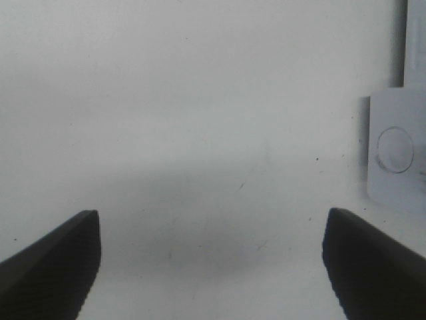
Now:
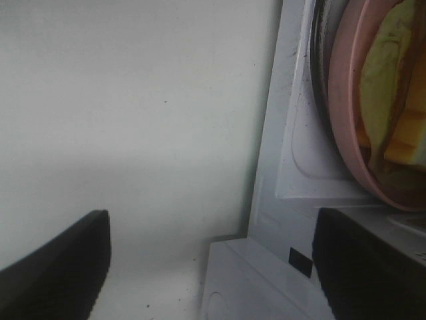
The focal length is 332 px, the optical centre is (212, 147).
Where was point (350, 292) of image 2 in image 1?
on the gripper
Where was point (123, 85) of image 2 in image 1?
out of view
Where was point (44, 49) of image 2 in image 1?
out of view
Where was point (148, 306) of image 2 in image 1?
[316, 159]
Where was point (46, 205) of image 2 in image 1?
[230, 62]
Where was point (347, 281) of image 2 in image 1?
on the gripper
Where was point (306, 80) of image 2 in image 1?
out of view
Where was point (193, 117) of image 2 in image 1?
out of view
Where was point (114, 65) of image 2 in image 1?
out of view
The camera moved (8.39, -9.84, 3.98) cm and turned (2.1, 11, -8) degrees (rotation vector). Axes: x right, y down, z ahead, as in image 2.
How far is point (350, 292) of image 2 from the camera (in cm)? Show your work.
Same point in image 1: it moves with the camera, so can't triangulate
Depth ≈ 9.6 cm
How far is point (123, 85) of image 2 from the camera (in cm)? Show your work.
Same point in image 1: out of view, so can't triangulate
Depth ≈ 23.9 cm
